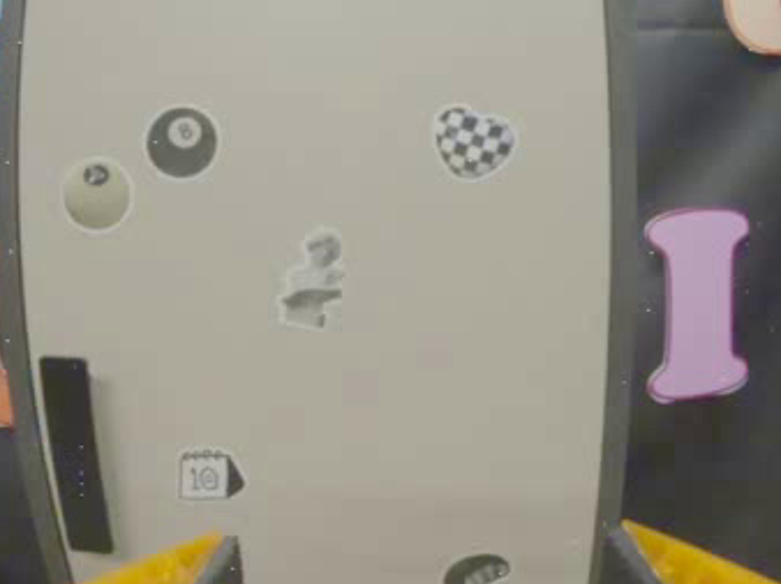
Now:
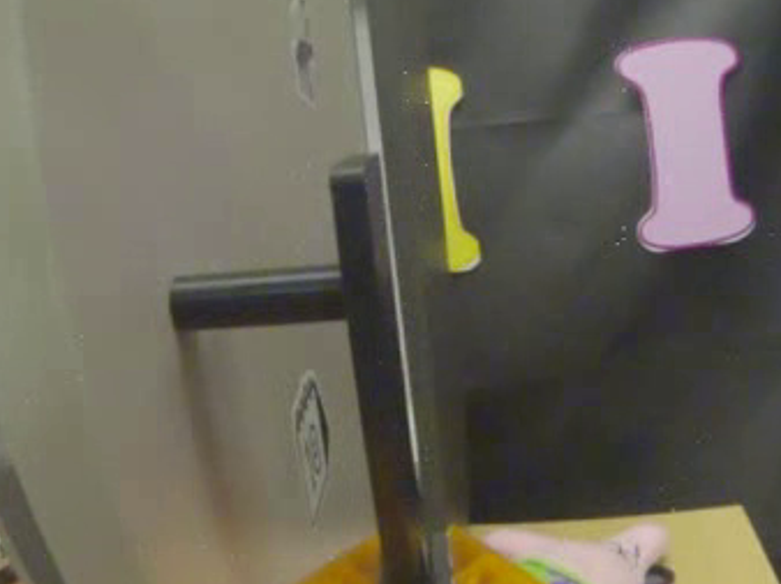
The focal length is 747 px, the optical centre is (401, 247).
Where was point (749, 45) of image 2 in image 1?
[759, 215]
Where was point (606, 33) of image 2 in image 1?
[637, 196]
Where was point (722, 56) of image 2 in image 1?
[736, 226]
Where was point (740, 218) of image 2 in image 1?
[736, 373]
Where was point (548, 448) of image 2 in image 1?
hidden
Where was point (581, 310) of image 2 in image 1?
hidden
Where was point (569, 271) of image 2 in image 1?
hidden
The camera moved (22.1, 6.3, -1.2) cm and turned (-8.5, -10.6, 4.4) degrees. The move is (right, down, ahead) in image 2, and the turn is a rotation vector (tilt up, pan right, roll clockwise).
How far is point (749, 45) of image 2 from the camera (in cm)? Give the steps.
Match in image 1: (759, 215)
Lens distortion: too large to triangulate
Depth: about 88.8 cm
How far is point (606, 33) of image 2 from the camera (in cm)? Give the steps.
Match in image 1: (637, 196)
Lens distortion: too large to triangulate
Depth: about 92.5 cm
